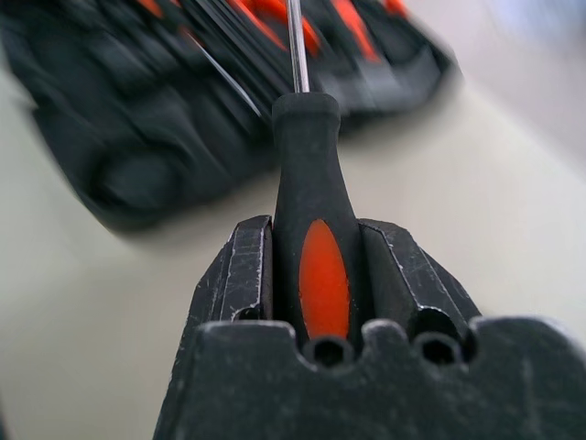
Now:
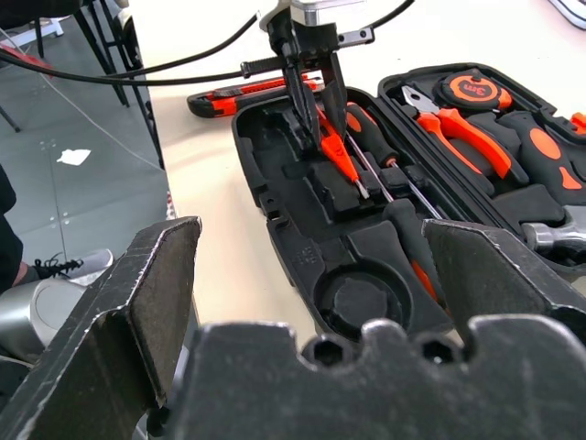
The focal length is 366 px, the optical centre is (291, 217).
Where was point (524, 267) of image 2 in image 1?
on the gripper
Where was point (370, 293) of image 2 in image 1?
[154, 173]
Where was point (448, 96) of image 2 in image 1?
out of view
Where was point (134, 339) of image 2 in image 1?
on the gripper
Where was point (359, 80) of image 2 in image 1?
out of view
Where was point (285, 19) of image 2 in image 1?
out of view
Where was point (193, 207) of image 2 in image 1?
out of view
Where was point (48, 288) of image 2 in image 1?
out of view
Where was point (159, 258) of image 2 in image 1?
on the gripper
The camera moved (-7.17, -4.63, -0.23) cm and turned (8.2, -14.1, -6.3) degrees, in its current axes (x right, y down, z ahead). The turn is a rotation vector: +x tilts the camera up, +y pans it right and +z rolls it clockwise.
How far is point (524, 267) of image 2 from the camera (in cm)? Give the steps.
In image 1: it moves with the camera, so can't triangulate
Depth ≈ 6.5 cm
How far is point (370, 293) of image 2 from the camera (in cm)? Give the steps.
In image 1: (154, 173)
Lens distortion: small
Corrected for the turn = (154, 173) rotated by (-8.2, 14.1, 6.3) degrees = (253, 218)
Parallax in x = 253 - 370 = -117 px
Pixels from centre = 253 - 291 = -38 px
Depth = (focal length * move right - pixels from centre * move ahead) / parallax = (366 * (-7.17) - (-38) * (-0.23)) / (-117) = (-2624.22 - 8.74) / (-117) = -2632.96 / (-117) = 22.5 cm
